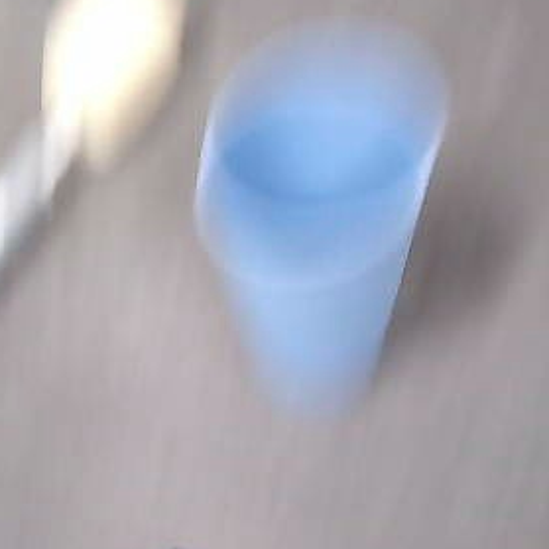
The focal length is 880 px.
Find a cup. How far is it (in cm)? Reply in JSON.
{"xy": [323, 138], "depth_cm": 35.4}
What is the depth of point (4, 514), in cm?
40.1
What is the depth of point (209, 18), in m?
0.550
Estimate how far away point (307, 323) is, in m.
0.349
